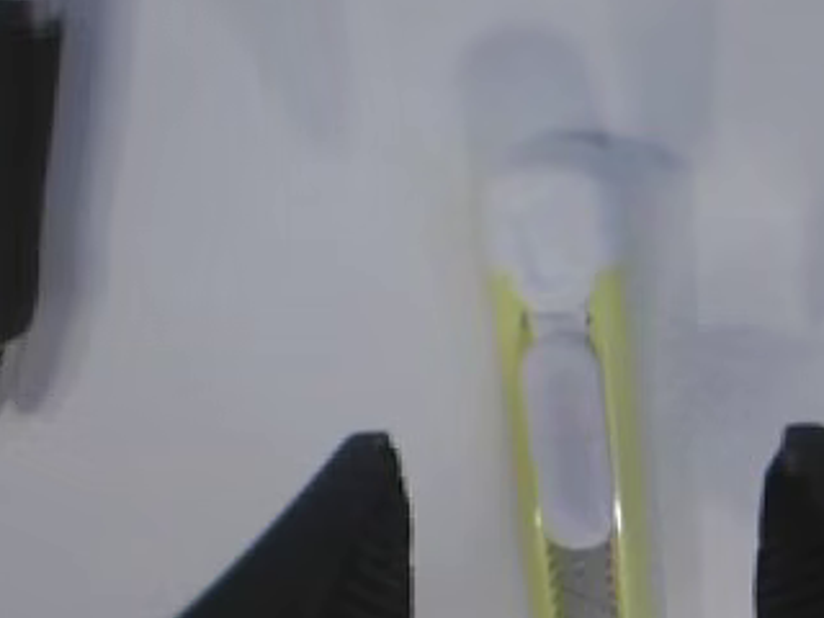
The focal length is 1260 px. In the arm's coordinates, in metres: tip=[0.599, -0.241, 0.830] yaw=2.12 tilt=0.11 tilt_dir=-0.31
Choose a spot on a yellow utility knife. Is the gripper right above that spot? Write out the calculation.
Yellow utility knife: at (552, 212)
Spot straight below the gripper: (589, 342)
Error right in the picture ≈ -0.004 m
Error up in the picture ≈ 0.014 m
Picture right, in the arm's axes = (cos(yaw), sin(yaw)) = (cos(2.12), sin(2.12)) = (-0.522, 0.853)
Picture up, in the arm's axes = (-sin(yaw), cos(yaw)) = (-0.853, -0.522)
Move = error right * picture right + error up * picture up = -0.004 * (-0.522, 0.853) + 0.014 * (-0.853, -0.522) = (-0.010, -0.011) m
Goal = tip + move = (0.599, -0.241) + (-0.010, -0.011) = (0.589, -0.252) m
Distance to move = sqrt((-0.010)^2 + (-0.011)^2) = 0.015 m
Lined up (within 0.02 m)? 0.015 < 0.02, so yes
